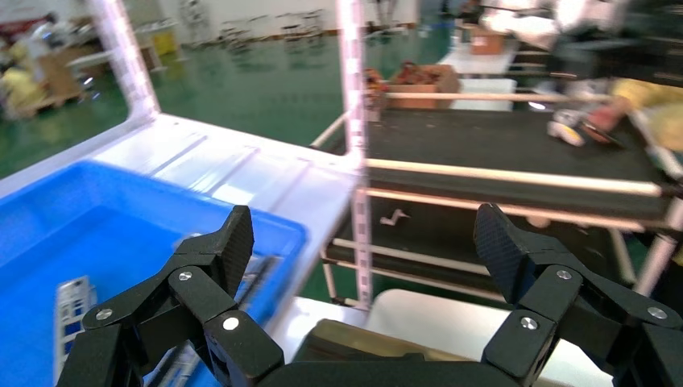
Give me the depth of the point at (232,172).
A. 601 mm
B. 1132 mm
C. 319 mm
A
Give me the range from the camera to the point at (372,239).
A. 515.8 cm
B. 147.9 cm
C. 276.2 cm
B
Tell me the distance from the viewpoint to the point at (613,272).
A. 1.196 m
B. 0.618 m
A
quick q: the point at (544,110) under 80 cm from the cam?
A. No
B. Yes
A
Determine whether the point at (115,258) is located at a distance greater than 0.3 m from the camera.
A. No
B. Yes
B
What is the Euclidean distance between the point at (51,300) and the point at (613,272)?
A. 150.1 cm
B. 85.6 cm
A
